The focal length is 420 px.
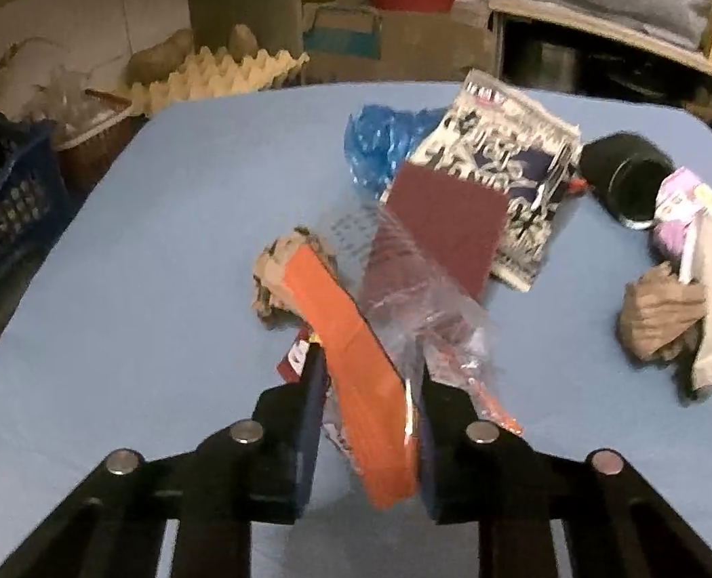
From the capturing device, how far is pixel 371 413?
11.2cm

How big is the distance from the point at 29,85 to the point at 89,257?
0.45 meters

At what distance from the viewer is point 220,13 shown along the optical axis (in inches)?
26.57

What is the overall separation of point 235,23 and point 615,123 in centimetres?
70.6

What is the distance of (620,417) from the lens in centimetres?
16.6

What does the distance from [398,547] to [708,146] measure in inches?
21.32

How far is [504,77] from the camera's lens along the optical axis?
0.80m

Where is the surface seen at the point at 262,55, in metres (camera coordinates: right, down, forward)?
(-0.178, -0.433, 0.682)

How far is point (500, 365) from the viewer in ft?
0.63

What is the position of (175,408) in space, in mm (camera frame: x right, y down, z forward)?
(-85, 59, 180)

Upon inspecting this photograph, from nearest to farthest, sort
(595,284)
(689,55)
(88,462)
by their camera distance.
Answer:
(88,462) → (595,284) → (689,55)

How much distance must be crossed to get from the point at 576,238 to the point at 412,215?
5.03 inches

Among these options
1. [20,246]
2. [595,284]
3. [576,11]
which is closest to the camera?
[595,284]

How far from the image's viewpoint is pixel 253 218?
0.28 m

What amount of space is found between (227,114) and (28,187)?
9.03 inches

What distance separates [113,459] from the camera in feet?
0.22

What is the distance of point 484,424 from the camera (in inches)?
3.22

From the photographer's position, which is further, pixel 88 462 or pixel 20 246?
pixel 20 246

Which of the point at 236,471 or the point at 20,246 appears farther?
the point at 20,246

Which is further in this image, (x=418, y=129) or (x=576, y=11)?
(x=576, y=11)

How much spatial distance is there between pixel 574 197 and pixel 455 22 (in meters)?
0.47

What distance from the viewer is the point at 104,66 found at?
55.9cm

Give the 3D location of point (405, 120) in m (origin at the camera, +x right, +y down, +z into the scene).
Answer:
(0.032, -0.107, 0.251)
